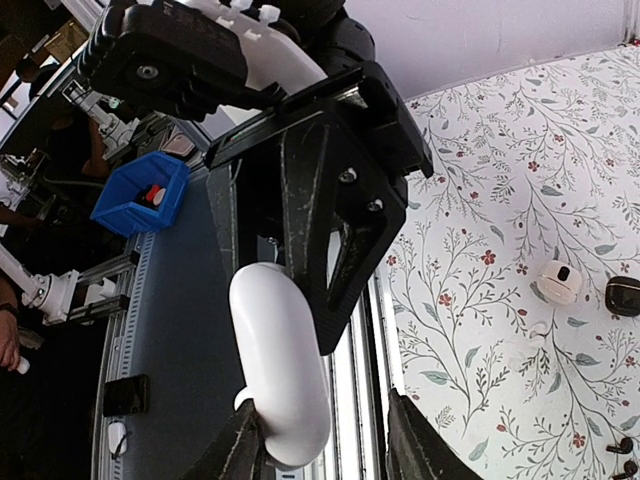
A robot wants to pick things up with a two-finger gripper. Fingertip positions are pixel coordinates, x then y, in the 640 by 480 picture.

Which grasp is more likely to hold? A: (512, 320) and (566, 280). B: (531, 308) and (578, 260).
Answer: B

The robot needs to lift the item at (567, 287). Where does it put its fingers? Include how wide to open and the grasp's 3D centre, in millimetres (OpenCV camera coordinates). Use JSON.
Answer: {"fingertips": [[531, 304], [584, 267]], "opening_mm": 85, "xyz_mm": [275, 56, 327]}

